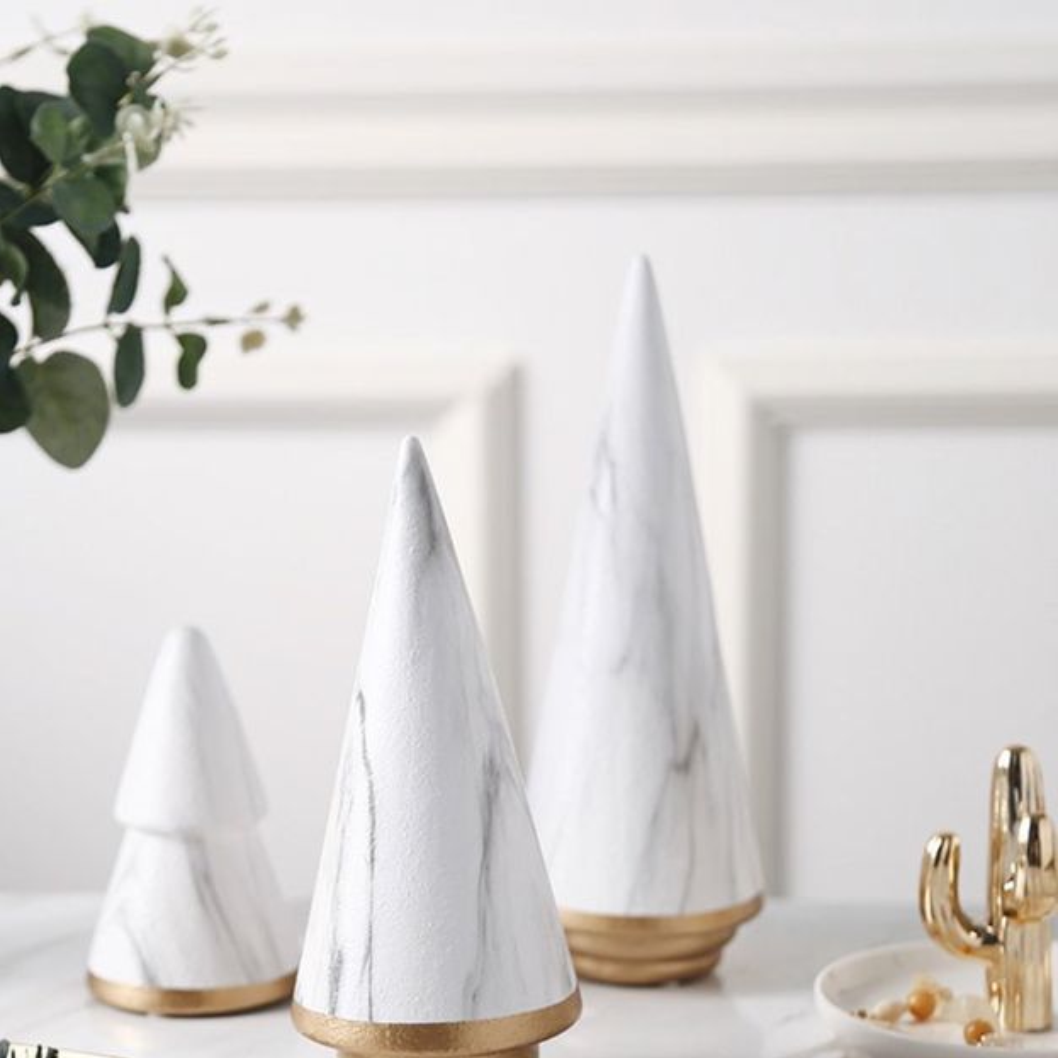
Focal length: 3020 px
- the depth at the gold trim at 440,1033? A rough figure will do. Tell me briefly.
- Close to 94 centimetres.
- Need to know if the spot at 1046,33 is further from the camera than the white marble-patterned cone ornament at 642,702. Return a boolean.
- True
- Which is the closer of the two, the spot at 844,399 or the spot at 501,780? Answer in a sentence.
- It looks like the spot at 501,780 is nearer.
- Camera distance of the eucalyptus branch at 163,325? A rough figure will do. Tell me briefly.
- 107 centimetres.
